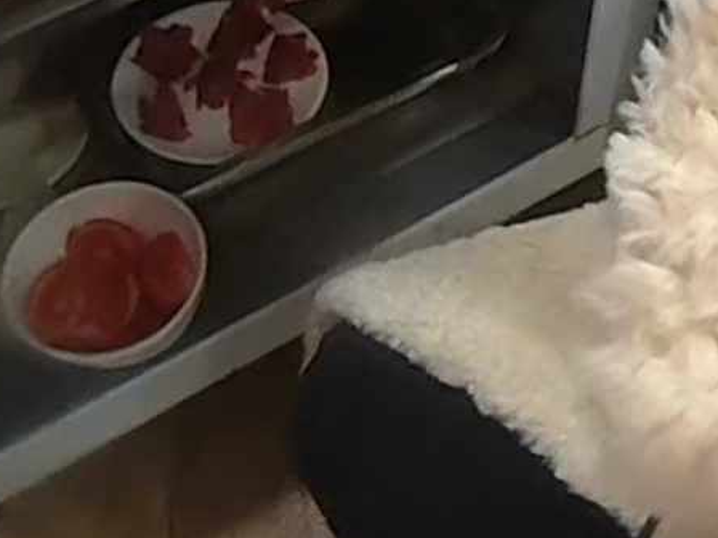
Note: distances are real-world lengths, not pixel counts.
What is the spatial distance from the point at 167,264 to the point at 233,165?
11.5cm

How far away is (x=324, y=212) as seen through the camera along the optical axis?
0.803 m

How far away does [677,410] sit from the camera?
0.128m

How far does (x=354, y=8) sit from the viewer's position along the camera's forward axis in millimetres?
855

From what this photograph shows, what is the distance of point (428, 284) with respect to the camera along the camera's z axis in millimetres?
536

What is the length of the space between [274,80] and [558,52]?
25.3cm

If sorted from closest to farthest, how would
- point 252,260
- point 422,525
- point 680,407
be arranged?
point 680,407
point 422,525
point 252,260

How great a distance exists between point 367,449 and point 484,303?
0.114 meters

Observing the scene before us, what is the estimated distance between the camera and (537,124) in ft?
2.674

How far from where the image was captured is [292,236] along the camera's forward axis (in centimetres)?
79.9

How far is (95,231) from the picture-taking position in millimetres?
724

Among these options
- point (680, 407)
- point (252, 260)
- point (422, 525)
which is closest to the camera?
point (680, 407)

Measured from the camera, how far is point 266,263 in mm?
794

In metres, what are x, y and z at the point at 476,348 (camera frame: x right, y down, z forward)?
(0.060, 0.040, 0.491)

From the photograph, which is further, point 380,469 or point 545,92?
point 545,92

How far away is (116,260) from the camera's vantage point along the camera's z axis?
71.0 centimetres

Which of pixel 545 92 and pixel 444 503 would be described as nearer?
pixel 444 503

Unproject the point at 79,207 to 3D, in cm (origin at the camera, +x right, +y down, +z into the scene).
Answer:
(-19.4, -4.4, 70.1)

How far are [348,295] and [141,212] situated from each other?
208mm

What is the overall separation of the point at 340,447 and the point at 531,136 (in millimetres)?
370

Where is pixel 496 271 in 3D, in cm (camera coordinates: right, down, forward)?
(7.5, 0.1, 52.0)

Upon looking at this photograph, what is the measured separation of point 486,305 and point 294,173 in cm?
32.8
